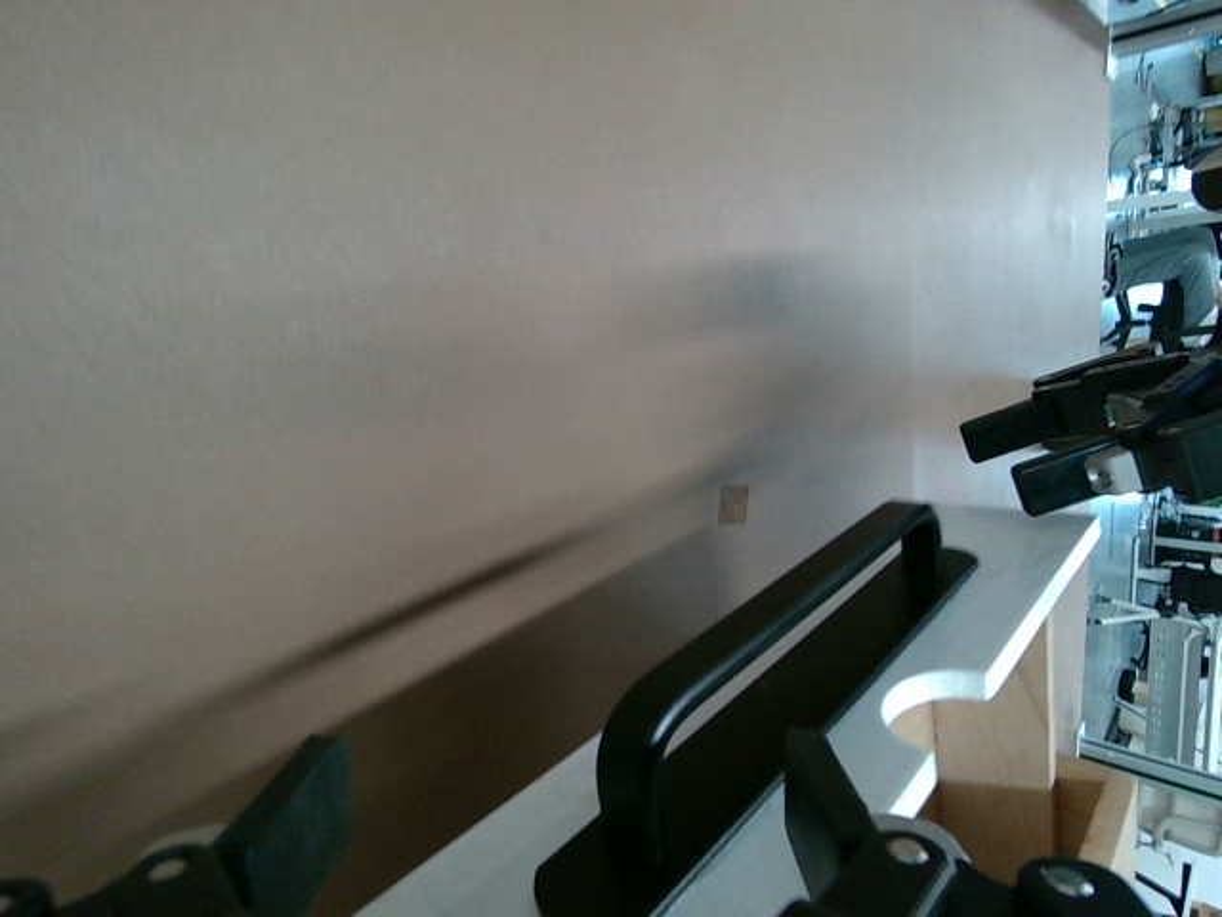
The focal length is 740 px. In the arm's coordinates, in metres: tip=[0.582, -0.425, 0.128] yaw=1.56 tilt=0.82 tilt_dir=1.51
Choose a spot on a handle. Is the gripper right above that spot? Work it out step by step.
Handle: at (646, 717)
Spot straight below the gripper: (570, 746)
Error right in the image: about 0.011 m
Error up in the image: about 0.007 m
Image right, in the arm's axes = (cos(yaw), sin(yaw)) = (cos(1.56), sin(1.56)) = (0.011, 1.000)
Image up, in the arm's axes = (-sin(yaw), cos(yaw)) = (-1.000, 0.011)
Move = error right * image right + error up * image up = 0.011 * (0.011, 1.000) + 0.007 * (-1.000, 0.011) = (-0.007, 0.011) m
New position = tip + move = (0.582, -0.425) + (-0.007, 0.011) = (0.575, -0.414) m
Length of the move = sqrt((-0.007)^2 + 0.011^2) = 0.013 m
Lined up (within 0.02 m)? 0.013 < 0.02, so yes
